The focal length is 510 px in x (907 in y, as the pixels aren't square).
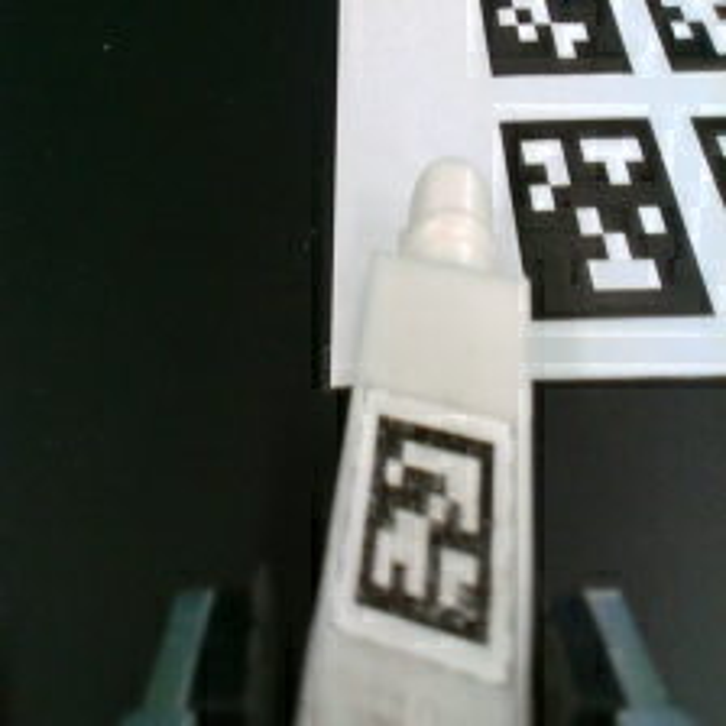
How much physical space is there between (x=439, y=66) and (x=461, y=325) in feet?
0.311

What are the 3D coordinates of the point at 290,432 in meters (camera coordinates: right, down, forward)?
(-0.018, 0.010, 0.121)

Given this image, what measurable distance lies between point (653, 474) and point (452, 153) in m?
0.076

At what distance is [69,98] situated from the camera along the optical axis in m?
0.172

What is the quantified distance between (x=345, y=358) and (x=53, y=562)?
2.70 inches

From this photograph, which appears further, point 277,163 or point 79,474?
point 277,163

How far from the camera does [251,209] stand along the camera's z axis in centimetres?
15.0

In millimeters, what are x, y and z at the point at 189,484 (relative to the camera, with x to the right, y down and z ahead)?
(-40, 16, 116)

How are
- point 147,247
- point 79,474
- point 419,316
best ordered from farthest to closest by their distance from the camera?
point 147,247 > point 79,474 > point 419,316

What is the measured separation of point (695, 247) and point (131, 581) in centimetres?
15.0

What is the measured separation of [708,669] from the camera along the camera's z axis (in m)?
0.099

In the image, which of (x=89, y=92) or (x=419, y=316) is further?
(x=89, y=92)

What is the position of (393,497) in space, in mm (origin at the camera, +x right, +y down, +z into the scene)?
(4, 13, 85)

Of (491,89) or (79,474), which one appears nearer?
(79,474)

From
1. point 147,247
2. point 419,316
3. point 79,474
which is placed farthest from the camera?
point 147,247

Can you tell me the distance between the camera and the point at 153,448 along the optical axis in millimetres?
119

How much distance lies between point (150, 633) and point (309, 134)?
0.096 metres

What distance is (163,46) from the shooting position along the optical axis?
0.183 m

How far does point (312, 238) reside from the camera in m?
0.145

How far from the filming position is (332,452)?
0.118 metres

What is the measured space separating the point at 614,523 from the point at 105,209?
14.4 centimetres

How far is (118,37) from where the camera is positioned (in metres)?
0.187

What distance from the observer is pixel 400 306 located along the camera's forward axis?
3.70 inches
